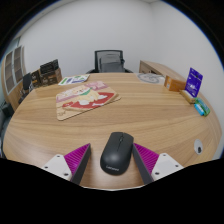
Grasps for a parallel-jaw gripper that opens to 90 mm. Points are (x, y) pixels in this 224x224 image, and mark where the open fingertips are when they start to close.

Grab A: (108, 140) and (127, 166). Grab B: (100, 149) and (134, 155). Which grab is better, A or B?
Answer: B

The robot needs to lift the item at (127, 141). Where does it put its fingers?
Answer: [[100, 147], [135, 156]]

